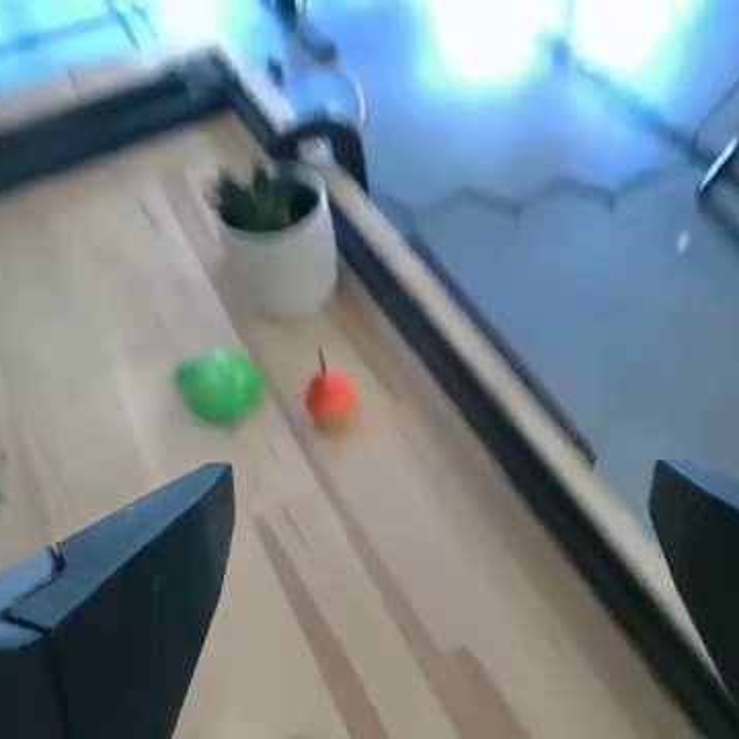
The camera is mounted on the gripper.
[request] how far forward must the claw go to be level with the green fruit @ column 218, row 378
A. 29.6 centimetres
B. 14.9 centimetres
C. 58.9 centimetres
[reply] A
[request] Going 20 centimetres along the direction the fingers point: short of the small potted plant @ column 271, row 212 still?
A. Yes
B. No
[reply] A
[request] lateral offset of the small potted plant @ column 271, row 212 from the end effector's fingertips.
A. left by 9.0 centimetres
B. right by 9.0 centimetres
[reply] A
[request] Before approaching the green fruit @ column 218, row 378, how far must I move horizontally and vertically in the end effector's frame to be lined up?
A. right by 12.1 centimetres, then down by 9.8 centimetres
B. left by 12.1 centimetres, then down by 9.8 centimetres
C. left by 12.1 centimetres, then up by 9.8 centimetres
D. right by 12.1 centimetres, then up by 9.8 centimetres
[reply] B
